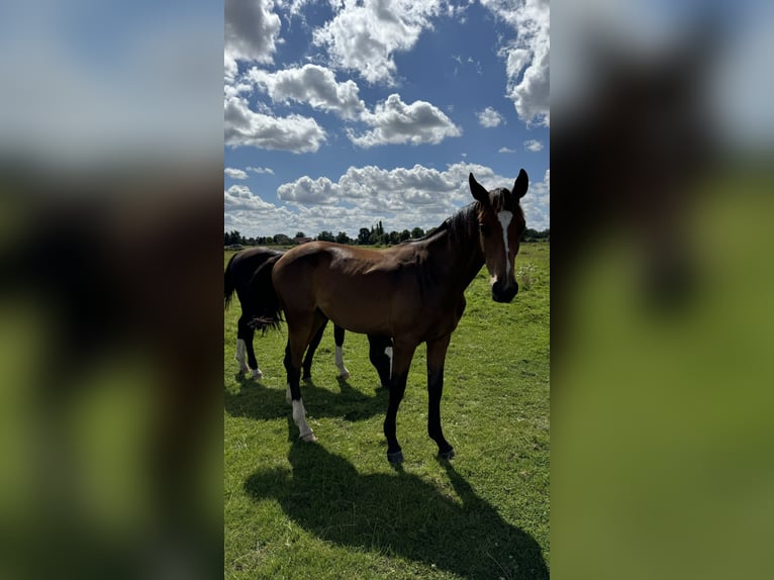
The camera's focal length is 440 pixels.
<question>How far away does the bay horse located at (x=399, y=296) sit from the point where this was shot?</question>
<answer>Estimated at 2.76 meters.</answer>
